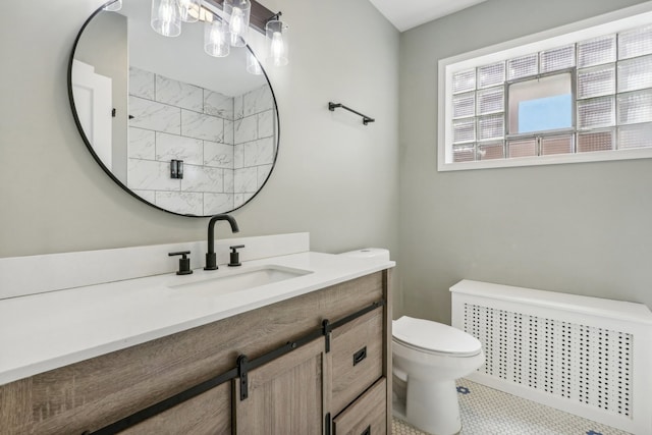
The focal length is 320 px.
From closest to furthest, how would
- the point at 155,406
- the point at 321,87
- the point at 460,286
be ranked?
the point at 155,406 → the point at 321,87 → the point at 460,286

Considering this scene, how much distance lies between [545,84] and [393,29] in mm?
1234

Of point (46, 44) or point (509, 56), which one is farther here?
point (509, 56)

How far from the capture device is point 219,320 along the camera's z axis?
74 cm

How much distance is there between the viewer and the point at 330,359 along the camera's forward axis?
1053 millimetres

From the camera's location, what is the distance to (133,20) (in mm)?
1106

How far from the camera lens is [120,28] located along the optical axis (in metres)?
1.08

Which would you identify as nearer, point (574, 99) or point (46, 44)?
point (46, 44)

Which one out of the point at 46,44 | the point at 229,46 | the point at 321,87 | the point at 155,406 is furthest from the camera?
the point at 321,87

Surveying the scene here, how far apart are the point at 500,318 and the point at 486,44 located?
1.95 metres

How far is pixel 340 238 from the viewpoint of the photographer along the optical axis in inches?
81.1

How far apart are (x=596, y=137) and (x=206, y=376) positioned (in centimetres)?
261

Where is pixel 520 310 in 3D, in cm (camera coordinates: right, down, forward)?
(120, 57, 196)

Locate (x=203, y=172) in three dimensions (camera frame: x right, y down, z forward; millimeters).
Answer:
(-506, -185, 1306)

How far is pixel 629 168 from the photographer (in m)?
1.87

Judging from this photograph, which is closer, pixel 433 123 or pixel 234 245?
pixel 234 245

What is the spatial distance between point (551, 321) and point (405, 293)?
1.06 m

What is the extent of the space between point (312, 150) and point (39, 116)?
119 centimetres

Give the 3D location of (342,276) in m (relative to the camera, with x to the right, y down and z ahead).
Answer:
(0.06, 0.21, 1.10)

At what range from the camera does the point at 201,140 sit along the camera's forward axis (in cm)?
129

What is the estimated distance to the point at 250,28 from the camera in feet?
4.83

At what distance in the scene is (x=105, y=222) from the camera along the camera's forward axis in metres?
1.05

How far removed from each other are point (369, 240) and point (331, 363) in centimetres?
135
